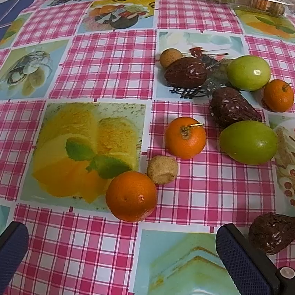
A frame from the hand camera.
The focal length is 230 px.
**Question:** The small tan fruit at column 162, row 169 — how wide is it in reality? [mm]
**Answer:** 26 mm

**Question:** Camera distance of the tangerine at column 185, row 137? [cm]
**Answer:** 17.6 cm

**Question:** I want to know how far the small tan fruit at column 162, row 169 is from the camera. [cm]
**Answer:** 17.7 cm

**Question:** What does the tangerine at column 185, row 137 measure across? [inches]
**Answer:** 1.4 in

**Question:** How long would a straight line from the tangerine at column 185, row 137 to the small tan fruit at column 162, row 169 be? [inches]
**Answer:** 1.2 in

